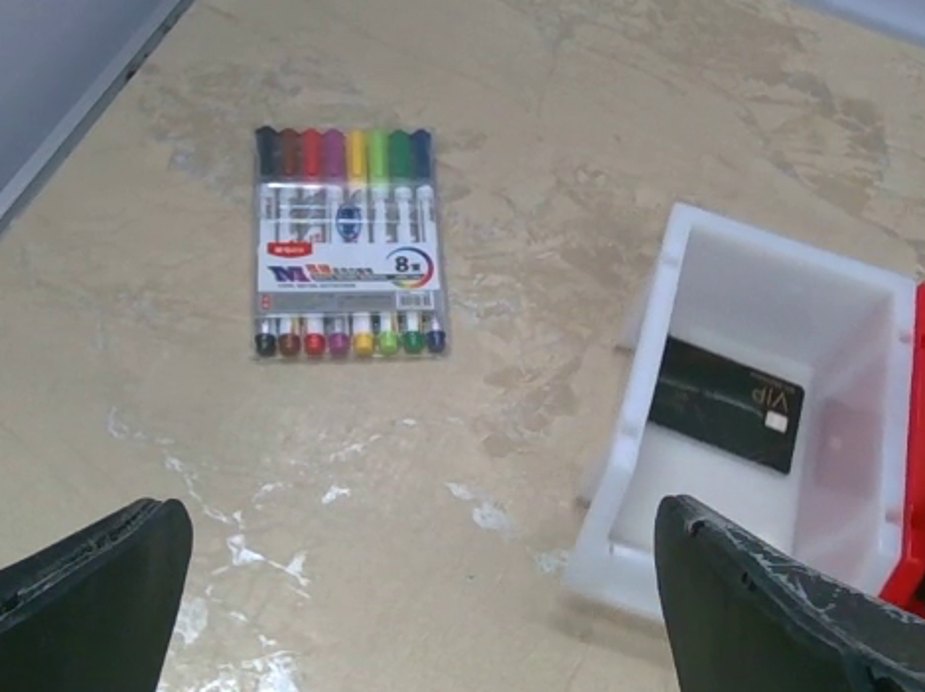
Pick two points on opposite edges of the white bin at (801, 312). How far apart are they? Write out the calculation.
Physical size: about 12.0 cm
Edge pixels: (624, 399), (904, 476)
Size in pixels = sqrt((904 - 624)^2 + (476 - 399)^2) = 290 px
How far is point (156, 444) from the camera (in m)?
0.397
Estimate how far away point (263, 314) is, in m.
0.424
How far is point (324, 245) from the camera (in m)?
0.444
